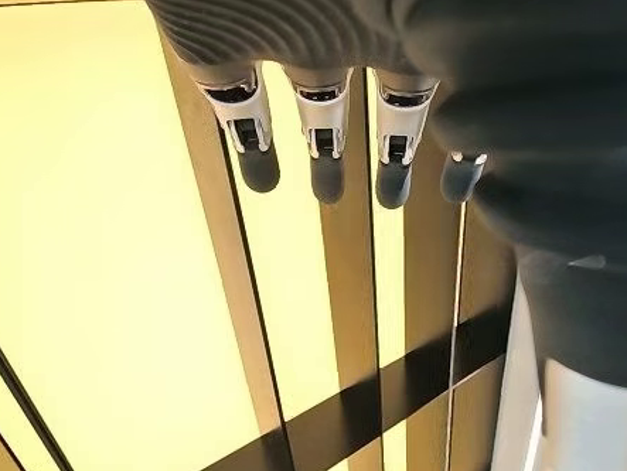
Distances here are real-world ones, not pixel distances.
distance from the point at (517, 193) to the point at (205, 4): 0.06 m
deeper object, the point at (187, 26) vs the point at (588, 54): the point at (187, 26)
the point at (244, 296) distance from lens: 0.73 m
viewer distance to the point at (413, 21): 0.06 m
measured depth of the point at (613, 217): 0.06 m
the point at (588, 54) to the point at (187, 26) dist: 0.07 m
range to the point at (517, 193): 0.07 m
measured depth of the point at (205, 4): 0.08 m
